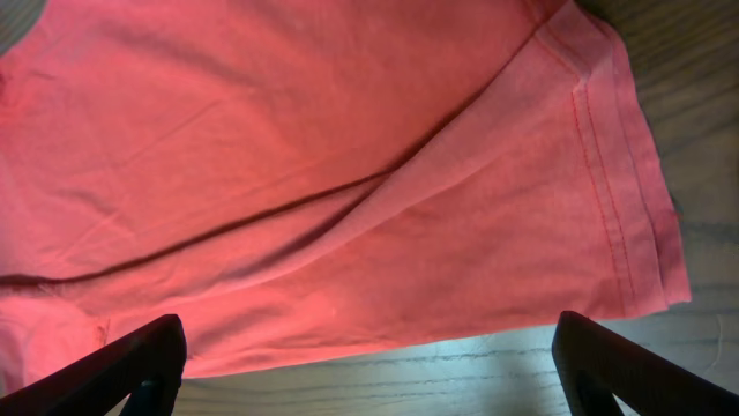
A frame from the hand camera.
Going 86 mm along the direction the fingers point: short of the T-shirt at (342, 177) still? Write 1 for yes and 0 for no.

1

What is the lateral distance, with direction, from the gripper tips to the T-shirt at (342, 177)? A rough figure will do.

16 mm to the left.

